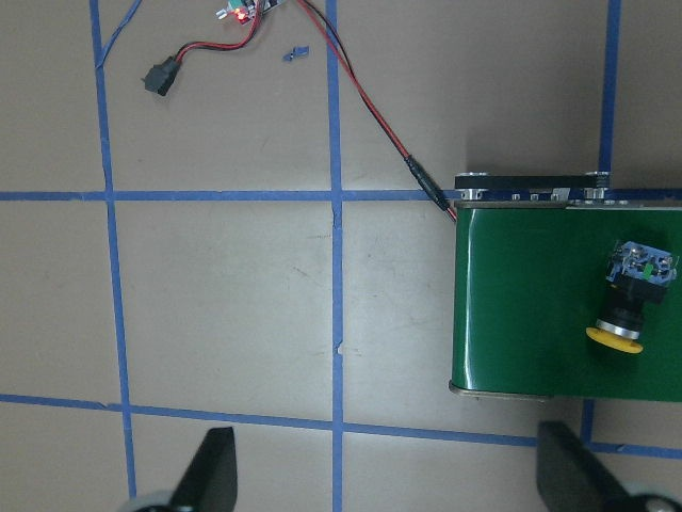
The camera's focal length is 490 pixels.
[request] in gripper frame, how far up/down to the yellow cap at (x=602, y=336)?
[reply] 0.025 m down
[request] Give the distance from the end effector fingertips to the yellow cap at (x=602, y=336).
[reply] 0.276 m
